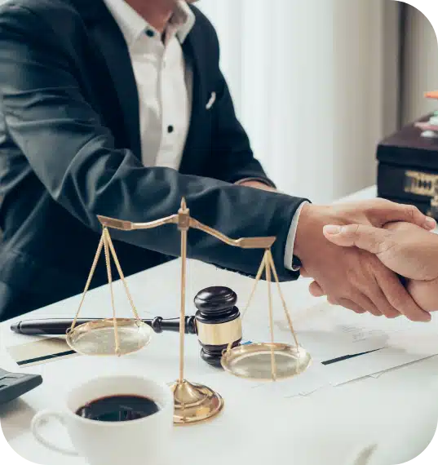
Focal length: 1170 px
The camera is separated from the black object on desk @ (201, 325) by 129.3 centimetres.
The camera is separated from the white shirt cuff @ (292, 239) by 138.6 centimetres.
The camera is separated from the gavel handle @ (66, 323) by 136.3 centimetres.
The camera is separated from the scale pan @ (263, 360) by 120.9 centimetres.
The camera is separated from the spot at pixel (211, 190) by 139.6 centimetres.
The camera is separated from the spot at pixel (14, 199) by 174.1 centimetres.
